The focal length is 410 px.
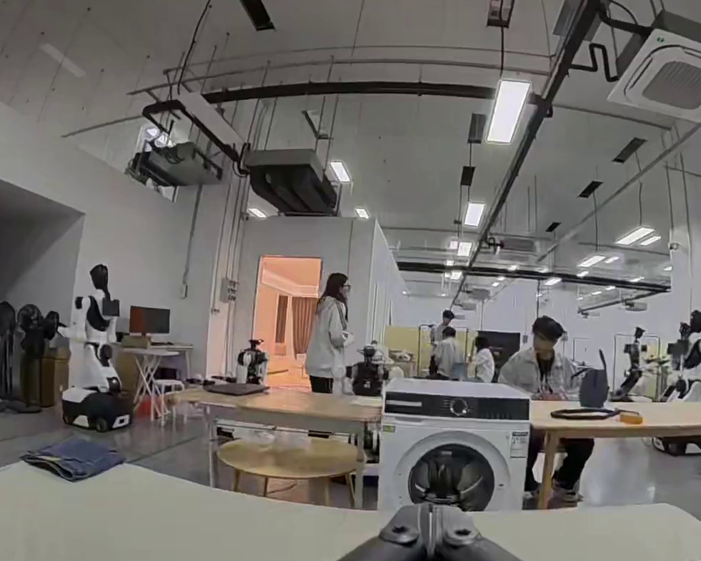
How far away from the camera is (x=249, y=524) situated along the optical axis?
86.0cm

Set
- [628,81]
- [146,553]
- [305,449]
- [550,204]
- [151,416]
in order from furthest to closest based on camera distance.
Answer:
[550,204]
[151,416]
[628,81]
[305,449]
[146,553]

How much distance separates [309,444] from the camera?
2105 millimetres

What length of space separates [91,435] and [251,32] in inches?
220.23

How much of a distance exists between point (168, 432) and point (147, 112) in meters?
3.87

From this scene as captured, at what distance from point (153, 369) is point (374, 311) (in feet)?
12.62

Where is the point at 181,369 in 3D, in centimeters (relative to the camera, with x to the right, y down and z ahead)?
(-263.7, 129.0, 589.6)

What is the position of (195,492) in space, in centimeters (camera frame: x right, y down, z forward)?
(-47.4, 58.6, 102.7)

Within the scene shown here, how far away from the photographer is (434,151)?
853.6cm

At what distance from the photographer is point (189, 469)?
267.9 centimetres

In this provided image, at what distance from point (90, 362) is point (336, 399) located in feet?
9.63

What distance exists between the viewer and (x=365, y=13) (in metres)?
4.90

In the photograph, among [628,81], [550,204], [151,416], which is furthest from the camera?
[550,204]

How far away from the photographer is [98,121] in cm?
734.5

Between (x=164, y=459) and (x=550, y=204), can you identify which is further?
(x=550, y=204)

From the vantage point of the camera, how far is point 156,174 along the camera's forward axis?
6.06 m

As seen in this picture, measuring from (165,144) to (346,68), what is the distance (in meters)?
3.04

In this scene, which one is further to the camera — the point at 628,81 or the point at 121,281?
the point at 121,281

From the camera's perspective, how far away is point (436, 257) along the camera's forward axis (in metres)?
9.37

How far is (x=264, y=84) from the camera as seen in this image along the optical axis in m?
6.43

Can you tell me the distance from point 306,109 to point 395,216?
3433mm

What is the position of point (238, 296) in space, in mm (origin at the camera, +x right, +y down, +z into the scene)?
(-1956, 241, 6959)
